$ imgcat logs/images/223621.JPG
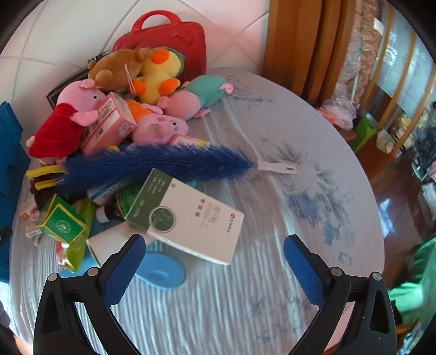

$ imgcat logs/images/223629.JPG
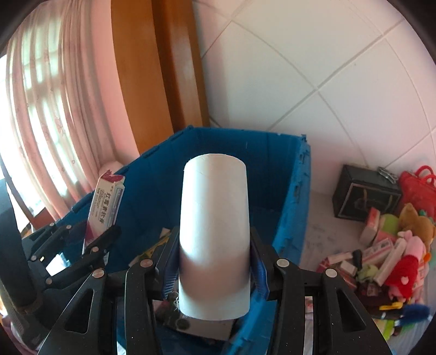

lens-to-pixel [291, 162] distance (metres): 0.466
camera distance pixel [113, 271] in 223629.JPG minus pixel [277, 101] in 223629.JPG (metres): -0.179
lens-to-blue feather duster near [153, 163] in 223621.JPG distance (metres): 0.218
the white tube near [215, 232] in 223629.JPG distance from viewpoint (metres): 0.090
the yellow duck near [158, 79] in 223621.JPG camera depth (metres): 0.312
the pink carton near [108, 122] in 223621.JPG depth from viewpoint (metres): 0.224
